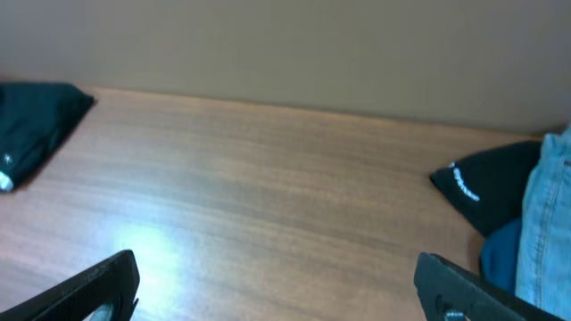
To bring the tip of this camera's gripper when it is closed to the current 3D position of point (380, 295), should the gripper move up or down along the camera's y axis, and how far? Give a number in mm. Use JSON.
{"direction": "down", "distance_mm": 124}

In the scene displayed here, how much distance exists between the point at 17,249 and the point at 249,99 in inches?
17.23

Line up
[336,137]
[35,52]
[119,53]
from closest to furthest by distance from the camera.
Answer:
[336,137] → [119,53] → [35,52]

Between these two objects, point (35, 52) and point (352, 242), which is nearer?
point (352, 242)

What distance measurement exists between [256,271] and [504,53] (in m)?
0.42

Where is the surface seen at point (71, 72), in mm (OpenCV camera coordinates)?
(-482, -199, 654)

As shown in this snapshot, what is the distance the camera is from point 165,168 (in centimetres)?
49.2

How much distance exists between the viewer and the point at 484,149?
1.442ft

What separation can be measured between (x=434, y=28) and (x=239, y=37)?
276 millimetres

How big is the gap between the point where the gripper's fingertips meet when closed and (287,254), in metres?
0.30

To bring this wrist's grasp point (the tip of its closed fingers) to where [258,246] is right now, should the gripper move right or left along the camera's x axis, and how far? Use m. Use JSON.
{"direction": "left", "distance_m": 0.033}

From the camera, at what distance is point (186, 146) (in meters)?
0.52

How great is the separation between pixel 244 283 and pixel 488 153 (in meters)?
0.39

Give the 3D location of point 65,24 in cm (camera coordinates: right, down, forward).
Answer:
(-40.5, -25.2, 53.5)

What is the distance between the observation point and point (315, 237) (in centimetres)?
38.7

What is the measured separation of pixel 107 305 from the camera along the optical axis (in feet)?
0.26

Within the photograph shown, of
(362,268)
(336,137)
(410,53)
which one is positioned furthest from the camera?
(336,137)

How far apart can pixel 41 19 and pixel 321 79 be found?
1.766ft

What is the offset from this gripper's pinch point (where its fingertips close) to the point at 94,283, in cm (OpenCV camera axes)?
(-4.7, -0.4, -2.3)

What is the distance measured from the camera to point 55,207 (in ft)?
1.54

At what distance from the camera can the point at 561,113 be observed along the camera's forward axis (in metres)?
0.41

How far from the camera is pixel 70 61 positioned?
24.50 inches

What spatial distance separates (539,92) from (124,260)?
51.6cm

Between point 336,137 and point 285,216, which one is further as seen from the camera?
point 336,137

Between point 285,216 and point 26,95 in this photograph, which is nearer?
point 285,216

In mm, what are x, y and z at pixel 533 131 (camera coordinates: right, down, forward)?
(389, -44, 443)

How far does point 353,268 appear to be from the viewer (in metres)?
0.36
